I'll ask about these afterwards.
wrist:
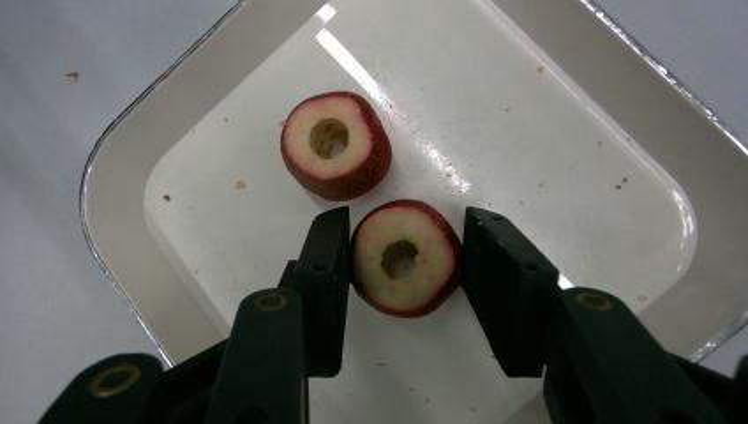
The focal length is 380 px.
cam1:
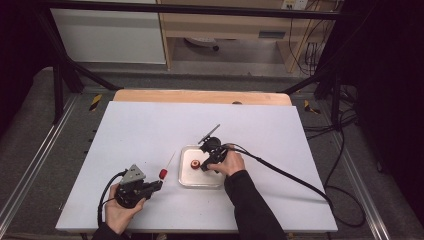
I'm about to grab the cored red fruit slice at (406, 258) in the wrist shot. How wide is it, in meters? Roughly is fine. I'd put it at 0.02 m.
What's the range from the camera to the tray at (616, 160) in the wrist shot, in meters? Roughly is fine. It's roughly 0.11 m from the lens.
